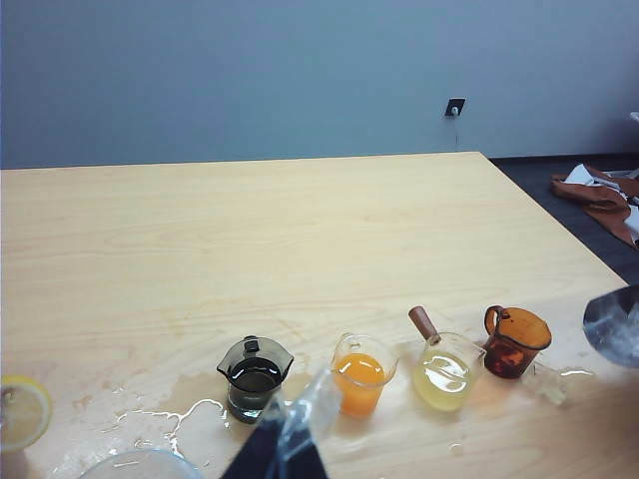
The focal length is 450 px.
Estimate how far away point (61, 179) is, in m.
0.676
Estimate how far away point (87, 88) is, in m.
1.562
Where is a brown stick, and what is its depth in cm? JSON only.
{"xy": [424, 321], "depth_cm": 50.1}
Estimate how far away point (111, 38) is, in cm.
148.9
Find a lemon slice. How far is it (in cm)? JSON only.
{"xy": [21, 411], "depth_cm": 31.0}
